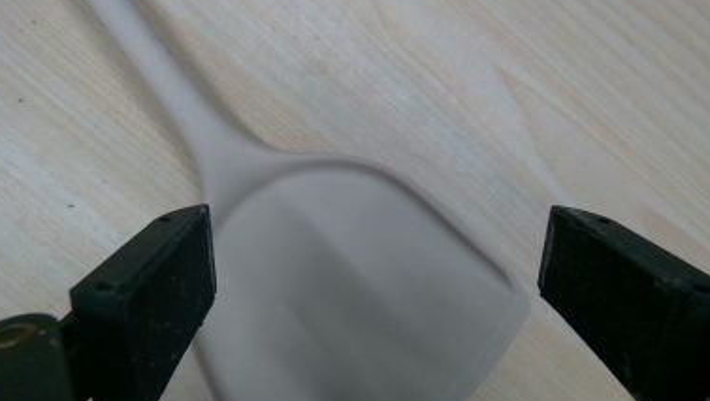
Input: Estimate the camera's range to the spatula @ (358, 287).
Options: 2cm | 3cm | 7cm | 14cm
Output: 14cm
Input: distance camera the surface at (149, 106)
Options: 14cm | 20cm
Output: 14cm
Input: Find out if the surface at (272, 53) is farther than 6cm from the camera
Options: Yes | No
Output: Yes
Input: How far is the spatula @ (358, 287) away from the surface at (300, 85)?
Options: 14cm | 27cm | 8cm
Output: 8cm
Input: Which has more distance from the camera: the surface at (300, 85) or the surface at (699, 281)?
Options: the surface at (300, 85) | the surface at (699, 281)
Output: the surface at (300, 85)
